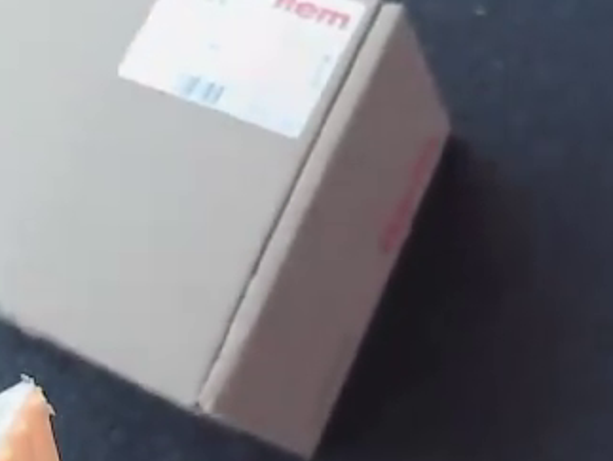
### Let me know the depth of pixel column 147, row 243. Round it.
30 cm.

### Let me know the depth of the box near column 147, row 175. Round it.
30 cm.

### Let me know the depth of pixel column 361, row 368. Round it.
36 cm.

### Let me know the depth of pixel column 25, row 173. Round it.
32 cm.

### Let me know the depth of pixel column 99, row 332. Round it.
29 cm.

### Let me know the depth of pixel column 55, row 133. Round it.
32 cm.

